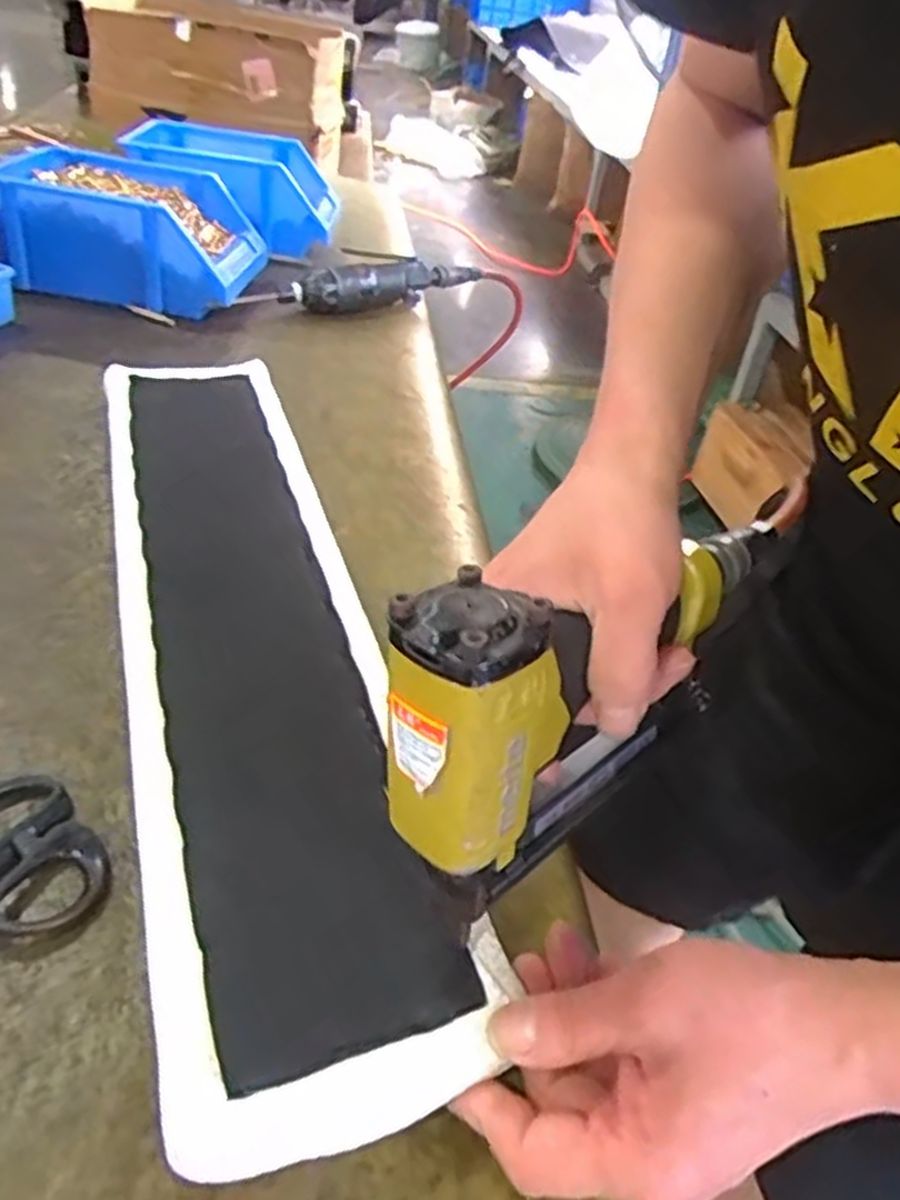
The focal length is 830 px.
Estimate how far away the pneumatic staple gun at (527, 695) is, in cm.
34.7
